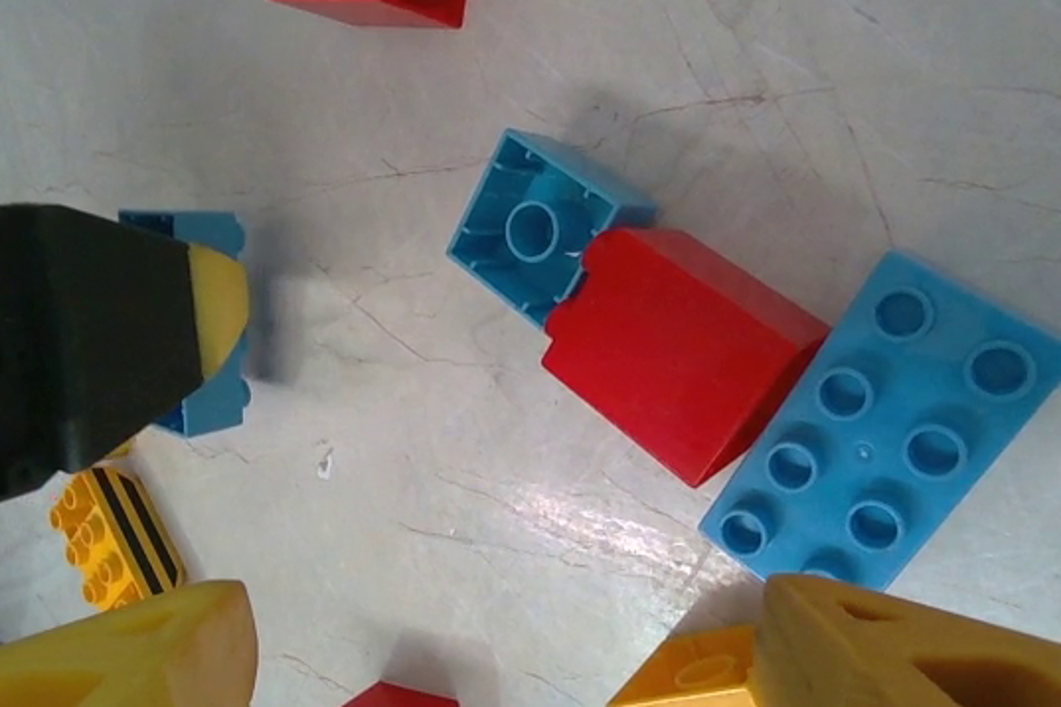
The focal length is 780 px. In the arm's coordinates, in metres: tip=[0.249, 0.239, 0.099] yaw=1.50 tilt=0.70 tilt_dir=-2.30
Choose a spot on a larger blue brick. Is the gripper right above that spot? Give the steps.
Larger blue brick: pixel (927, 376)
Where the gripper would land: (700, 490)
Offset right in the picture ≈ 0.038 m
Offset up in the picture ≈ 0.024 m
Picture right, in the arm's axes = (cos(yaw), sin(yaw)) = (cos(1.50), sin(1.50)) = (0.071, 0.997)
Picture up, in the arm's axes = (-sin(yaw), cos(yaw)) = (-0.997, 0.071)
Move = offset right × picture right + offset up × picture up = 0.038 × (0.071, 0.997) + 0.024 × (-0.997, 0.071) = (-0.021, 0.040) m
Target = tip + move = (0.249, 0.239) + (-0.021, 0.040) = (0.228, 0.279) m
Length of the move = √((-0.021)² + 0.040²) = 0.045 m
Lined up (within 0.02 m)? 0.045 ≥ 0.02, so no
